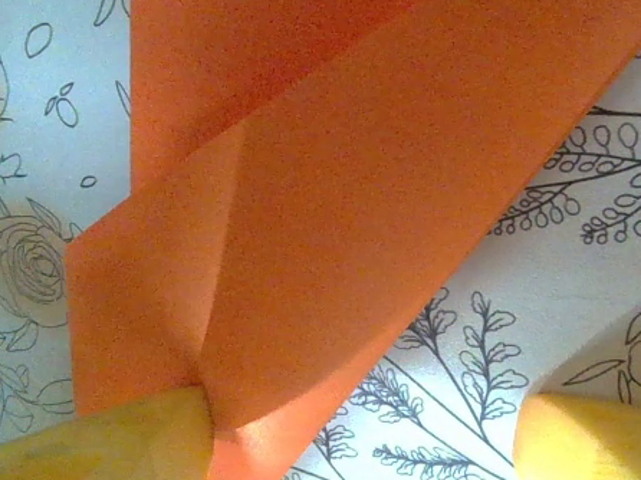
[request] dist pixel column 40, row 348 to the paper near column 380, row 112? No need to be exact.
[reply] 0.10 metres
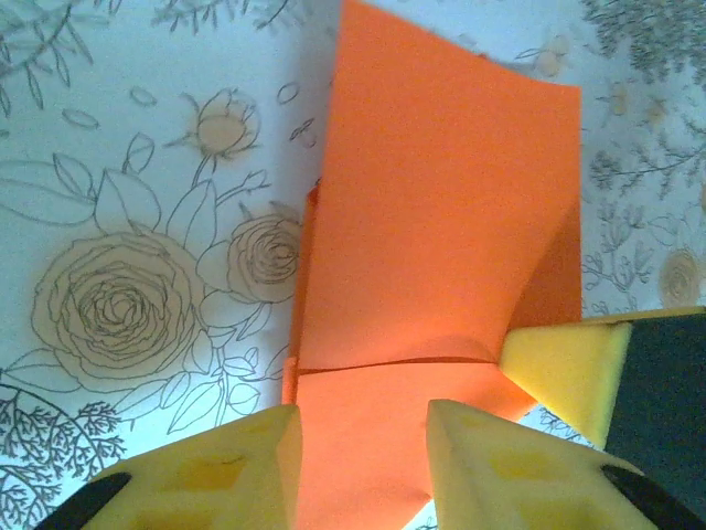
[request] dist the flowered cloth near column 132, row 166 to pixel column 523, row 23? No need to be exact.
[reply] 0.15 metres
